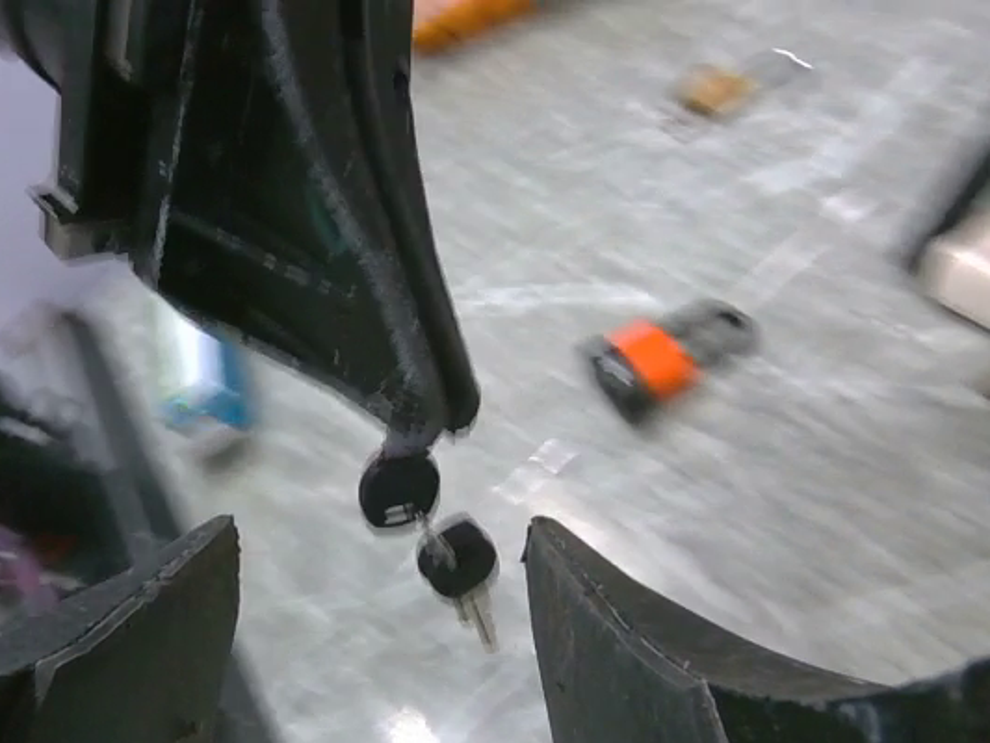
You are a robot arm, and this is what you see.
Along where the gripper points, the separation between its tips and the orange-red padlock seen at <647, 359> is 19 cm.
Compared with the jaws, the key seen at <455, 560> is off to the right.
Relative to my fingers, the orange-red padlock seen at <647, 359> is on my right.
